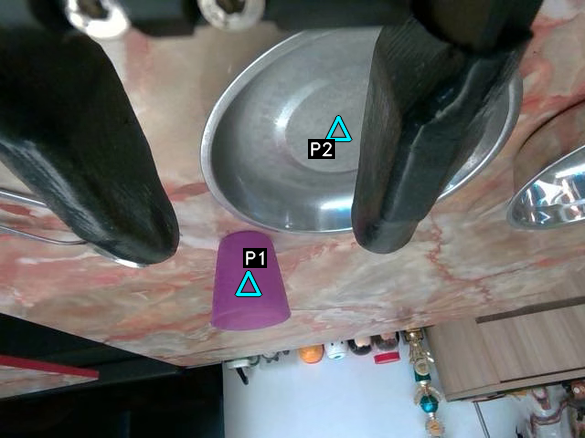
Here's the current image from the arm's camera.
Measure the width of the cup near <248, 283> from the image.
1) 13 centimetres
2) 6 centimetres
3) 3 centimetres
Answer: 2
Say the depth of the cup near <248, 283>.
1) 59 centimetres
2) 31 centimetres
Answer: 2
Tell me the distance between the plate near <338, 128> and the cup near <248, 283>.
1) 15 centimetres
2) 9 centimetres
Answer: 1
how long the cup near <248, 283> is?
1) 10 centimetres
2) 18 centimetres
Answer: 1
